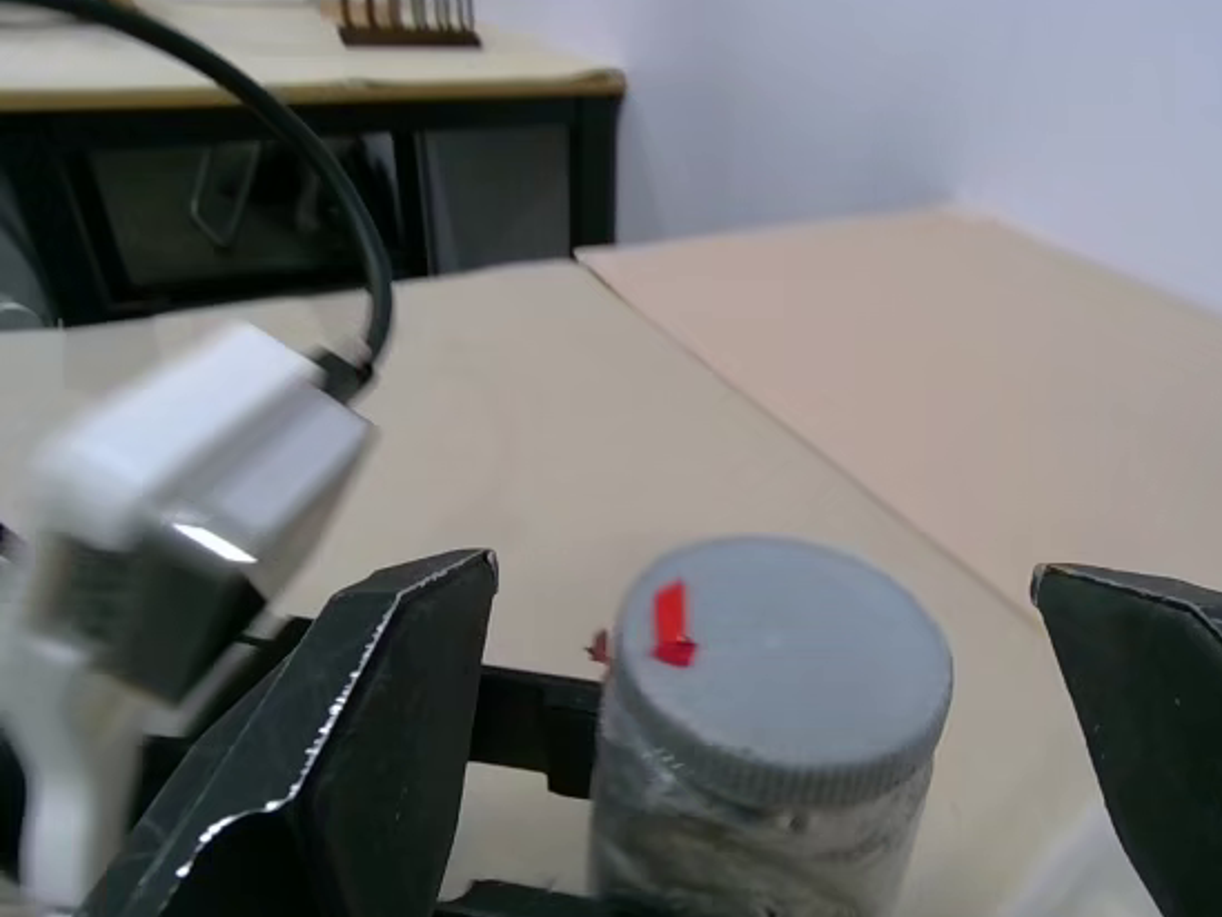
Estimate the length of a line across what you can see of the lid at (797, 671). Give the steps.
Physical size ≈ 5.2 cm
Edges: (615, 671), (949, 671)
Size in pixels = 949 - 615 = 334 px
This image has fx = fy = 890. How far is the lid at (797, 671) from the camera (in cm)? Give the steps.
Depth = focal length * physical size / size in pixels = 890 * 5.2 / 334 = 13.9 cm
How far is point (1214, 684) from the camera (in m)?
0.072
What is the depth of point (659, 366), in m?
0.519
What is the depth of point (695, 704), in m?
0.128
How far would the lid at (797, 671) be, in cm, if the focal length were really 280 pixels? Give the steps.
Depth = focal length * physical size / size in pixels = 280 * 5.2 / 334 = 4.4 cm
